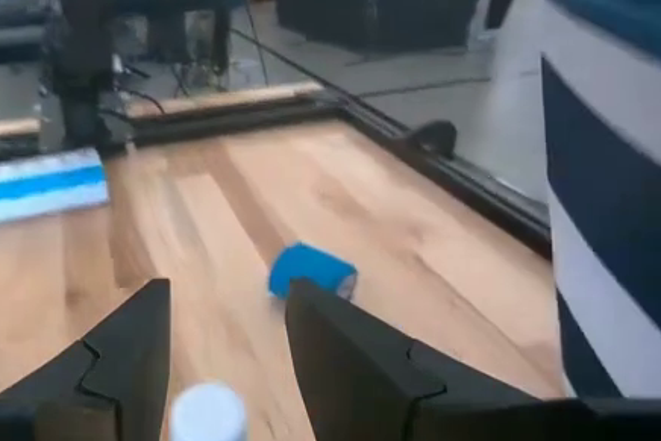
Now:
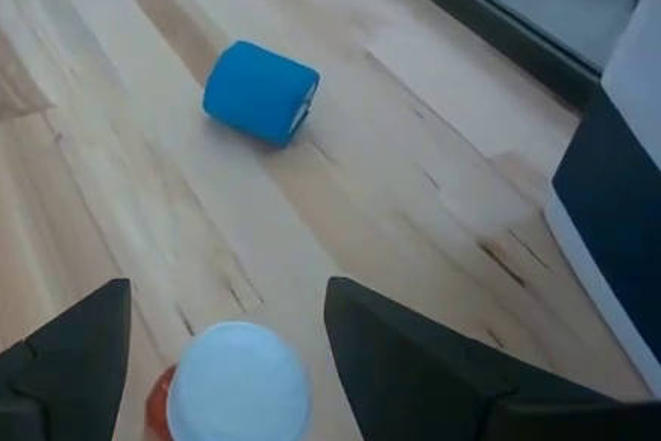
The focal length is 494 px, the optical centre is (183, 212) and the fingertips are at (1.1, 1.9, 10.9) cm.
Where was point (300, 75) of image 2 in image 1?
[338, 268]
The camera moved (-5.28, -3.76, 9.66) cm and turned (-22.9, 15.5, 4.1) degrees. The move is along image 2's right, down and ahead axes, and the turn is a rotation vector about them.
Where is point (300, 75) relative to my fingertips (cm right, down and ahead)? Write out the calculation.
In image 1: (338, 268)
Lens distortion: small
Without the rotation = (338, 268) rotated by (22.9, -15.5, -4.1) degrees = (197, 61)
Parallax in x = 197 - 300 = -103 px
Pixels from centre = 197 - 183 = 14 px
Depth = (focal length * move right - pixels from centre * move ahead) / parallax = (494 * (-5.28) - 14 * 9.66) / (-103) = (-2608.32 - 135.24) / (-103) = -2743.56 / (-103) = 26.6 cm
Right of the camera = (x - centre x) * depth / focal length = (300 - 183) * 26.6 / 494 = 6.3 cm
Down from the camera = (y - centre y) * depth / focal length = (75 - 212) * 26.6 / 494 = -7.4 cm
From the fingertips = (right, down, depth) - fingertips = (6.3, -7.4, 26.6) - (1.1, 1.9, 10.9) = (5.2, -9.3, 15.7) cm
Would closing now pinch that exact spot? no
